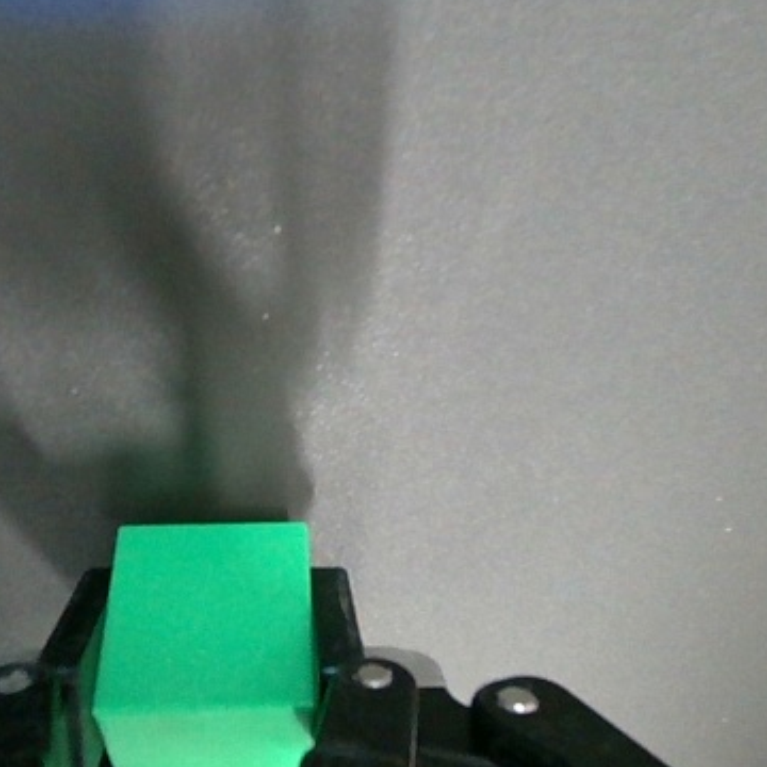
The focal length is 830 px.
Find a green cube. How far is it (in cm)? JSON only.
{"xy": [207, 676], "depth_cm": 12.6}
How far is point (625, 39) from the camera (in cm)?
11.5
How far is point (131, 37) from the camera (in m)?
0.104
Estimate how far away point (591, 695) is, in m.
0.217
